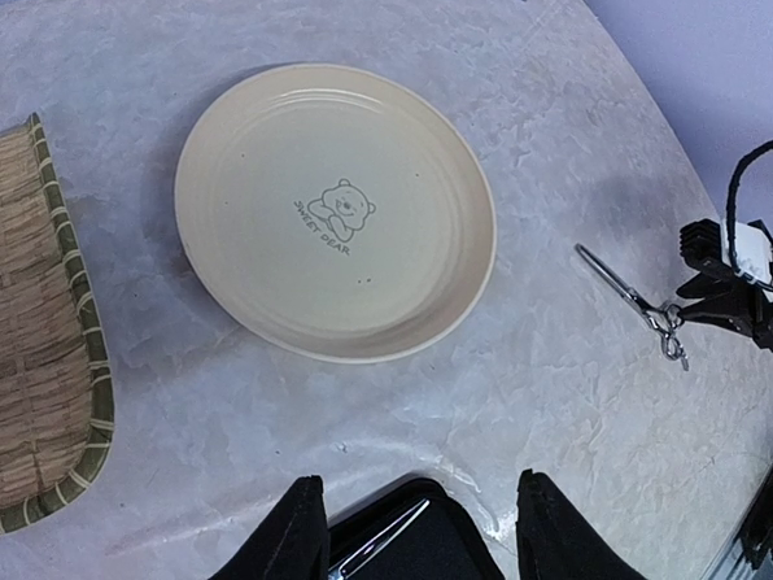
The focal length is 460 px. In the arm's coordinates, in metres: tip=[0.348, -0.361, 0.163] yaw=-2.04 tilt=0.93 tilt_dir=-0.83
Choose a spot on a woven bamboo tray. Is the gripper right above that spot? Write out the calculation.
Woven bamboo tray: pixel (56, 384)
Where the gripper would land: (299, 468)
Gap right in the image: about -0.131 m
Gap up in the image: about 0.029 m
Image right, in the arm's axes = (cos(yaw), sin(yaw)) = (cos(-2.04), sin(-2.04)) = (-0.452, -0.892)
Image up, in the arm's axes = (-sin(yaw), cos(yaw)) = (0.892, -0.452)
Move = gap right * image right + gap up * image up = -0.131 * (-0.452, -0.892) + 0.029 * (0.892, -0.452) = (0.085, 0.104) m
Target = tip + move = (0.348, -0.361) + (0.085, 0.104) = (0.433, -0.257) m
Length of the move = sqrt(0.085^2 + 0.104^2) = 0.134 m
Lined up (within 0.02 m)? 0.134 >= 0.02, so no
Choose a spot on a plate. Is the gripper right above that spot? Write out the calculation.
Plate: pixel (335, 216)
Where the gripper would land: (299, 468)
Gap right in the image: about 0.013 m
Gap up in the image: about 0.149 m
Image right, in the arm's axes = (cos(yaw), sin(yaw)) = (cos(-2.04), sin(-2.04)) = (-0.452, -0.892)
Image up, in the arm's axes = (-sin(yaw), cos(yaw)) = (0.892, -0.452)
Move = gap right * image right + gap up * image up = 0.013 * (-0.452, -0.892) + 0.149 * (0.892, -0.452) = (0.127, -0.079) m
Target = tip + move = (0.348, -0.361) + (0.127, -0.079) = (0.475, -0.440) m
Length of the move = sqrt(0.127^2 + (-0.079)^2) = 0.150 m
Lined up (within 0.02 m)? 0.150 >= 0.02, so no
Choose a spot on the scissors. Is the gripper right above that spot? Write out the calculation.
Scissors: pixel (664, 319)
Where the gripper would land: (299, 468)
Gap right in the image: about 0.325 m
Gap up in the image: about 0.110 m
Image right, in the arm's axes = (cos(yaw), sin(yaw)) = (cos(-2.04), sin(-2.04)) = (-0.452, -0.892)
Image up, in the arm's axes = (-sin(yaw), cos(yaw)) = (0.892, -0.452)
Move = gap right * image right + gap up * image up = 0.325 * (-0.452, -0.892) + 0.110 * (0.892, -0.452) = (-0.049, -0.340) m
Target = tip + move = (0.348, -0.361) + (-0.049, -0.340) = (0.299, -0.701) m
Length of the move = sqrt((-0.049)^2 + (-0.340)^2) = 0.344 m
Lined up (within 0.02 m)? 0.344 >= 0.02, so no
